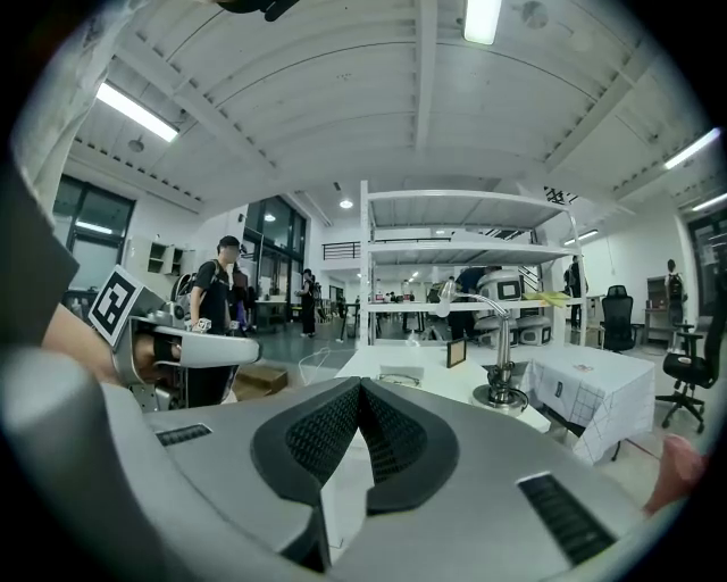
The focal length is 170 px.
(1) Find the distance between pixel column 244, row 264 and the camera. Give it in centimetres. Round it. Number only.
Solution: 394
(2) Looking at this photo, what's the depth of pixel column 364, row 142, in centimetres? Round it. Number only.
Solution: 164
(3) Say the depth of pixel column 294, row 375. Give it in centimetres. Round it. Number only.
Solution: 182
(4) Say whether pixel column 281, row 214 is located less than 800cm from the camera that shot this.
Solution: Yes.
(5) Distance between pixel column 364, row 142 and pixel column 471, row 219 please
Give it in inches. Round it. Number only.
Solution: 59
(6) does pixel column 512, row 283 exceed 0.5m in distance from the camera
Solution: Yes.
